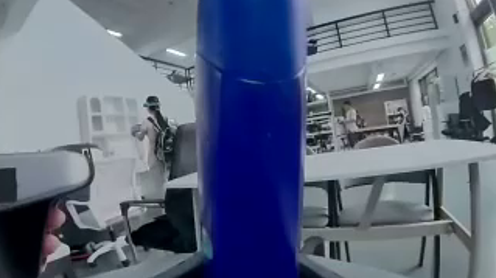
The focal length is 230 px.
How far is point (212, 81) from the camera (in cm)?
6.7
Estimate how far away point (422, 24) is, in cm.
439.7
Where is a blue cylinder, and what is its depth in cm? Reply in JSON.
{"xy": [251, 5], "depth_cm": 6.2}
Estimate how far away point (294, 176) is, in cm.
7.1
